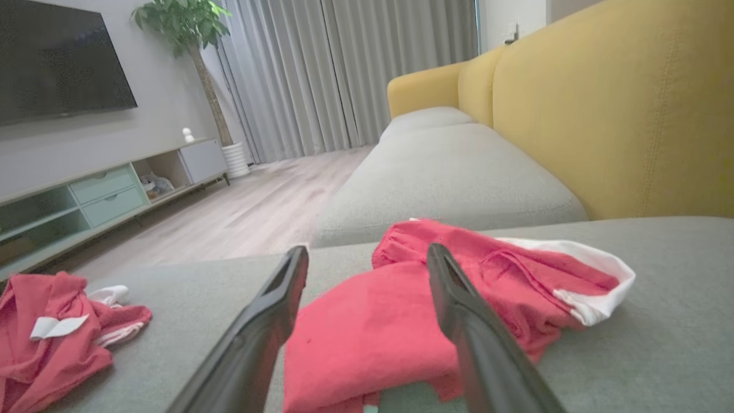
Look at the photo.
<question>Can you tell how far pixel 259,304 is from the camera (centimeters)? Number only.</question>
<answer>7.8</answer>
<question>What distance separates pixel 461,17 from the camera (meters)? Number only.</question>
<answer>3.081</answer>
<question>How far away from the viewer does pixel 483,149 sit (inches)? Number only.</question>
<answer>35.7</answer>
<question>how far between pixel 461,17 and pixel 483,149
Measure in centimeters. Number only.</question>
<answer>283.4</answer>
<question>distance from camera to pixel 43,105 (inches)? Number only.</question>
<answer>70.3</answer>
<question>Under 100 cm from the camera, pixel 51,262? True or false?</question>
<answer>False</answer>
